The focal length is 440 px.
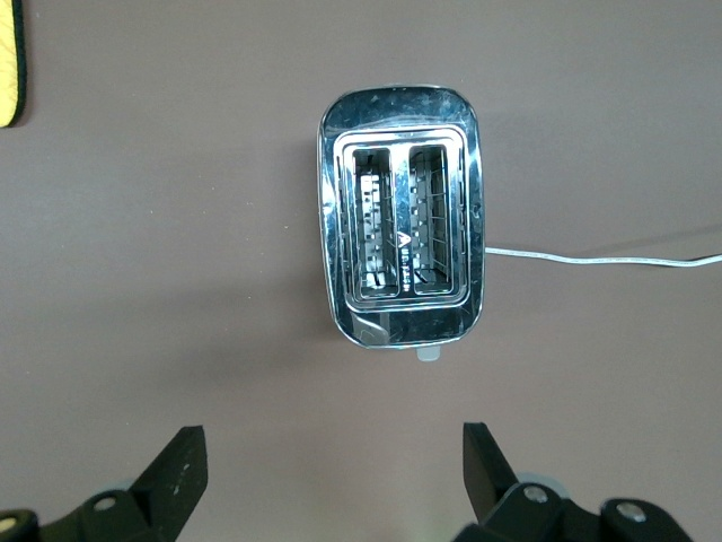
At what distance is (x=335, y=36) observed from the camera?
0.55 metres

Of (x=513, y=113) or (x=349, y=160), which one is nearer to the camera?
(x=349, y=160)

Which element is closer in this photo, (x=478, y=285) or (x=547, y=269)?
(x=478, y=285)

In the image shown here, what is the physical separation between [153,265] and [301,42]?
0.35 m

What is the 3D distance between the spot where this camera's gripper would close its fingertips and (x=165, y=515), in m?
0.06

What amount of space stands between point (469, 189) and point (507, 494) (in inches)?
13.14

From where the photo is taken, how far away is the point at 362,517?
64.8cm

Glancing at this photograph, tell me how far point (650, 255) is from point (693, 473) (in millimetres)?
340

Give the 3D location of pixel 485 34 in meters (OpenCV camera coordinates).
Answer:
(0.156, -0.305, 0.555)

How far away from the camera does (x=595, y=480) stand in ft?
2.12

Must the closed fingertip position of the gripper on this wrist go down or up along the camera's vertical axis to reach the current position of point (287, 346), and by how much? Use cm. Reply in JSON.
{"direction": "down", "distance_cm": 4.3}

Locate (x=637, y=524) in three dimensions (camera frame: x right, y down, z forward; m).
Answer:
(0.058, 0.053, 0.091)

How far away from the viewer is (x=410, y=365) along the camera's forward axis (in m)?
0.62

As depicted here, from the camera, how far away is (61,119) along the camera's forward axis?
56.2 centimetres

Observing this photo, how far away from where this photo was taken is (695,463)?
2.112 feet

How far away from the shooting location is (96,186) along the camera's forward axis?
57.5 cm

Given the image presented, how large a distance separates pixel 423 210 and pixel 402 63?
203 millimetres

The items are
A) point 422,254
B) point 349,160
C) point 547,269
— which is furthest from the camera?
point 547,269

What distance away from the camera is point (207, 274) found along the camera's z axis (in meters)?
0.59

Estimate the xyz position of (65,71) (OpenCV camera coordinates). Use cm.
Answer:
(-38.2, -25.8, 55.5)

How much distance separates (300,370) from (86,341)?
0.30 meters

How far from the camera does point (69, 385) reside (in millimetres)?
609

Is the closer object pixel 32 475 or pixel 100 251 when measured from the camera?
pixel 100 251

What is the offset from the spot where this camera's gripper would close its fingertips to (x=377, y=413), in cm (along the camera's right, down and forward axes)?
(3.1, 14.3, 46.2)

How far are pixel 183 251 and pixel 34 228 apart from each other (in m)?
0.20

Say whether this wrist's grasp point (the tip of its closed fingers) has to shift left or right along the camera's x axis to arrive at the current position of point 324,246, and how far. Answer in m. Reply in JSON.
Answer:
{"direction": "left", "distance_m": 0.027}

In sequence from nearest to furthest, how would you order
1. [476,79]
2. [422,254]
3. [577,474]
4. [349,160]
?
[349,160], [422,254], [476,79], [577,474]
